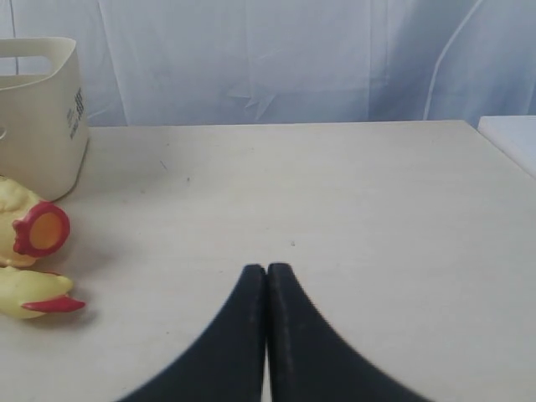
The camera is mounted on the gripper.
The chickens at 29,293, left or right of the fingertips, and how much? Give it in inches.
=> left 7.3 inches
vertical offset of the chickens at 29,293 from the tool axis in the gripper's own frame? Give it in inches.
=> down 4.8 inches
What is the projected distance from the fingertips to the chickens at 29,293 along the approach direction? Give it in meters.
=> 0.178 meters
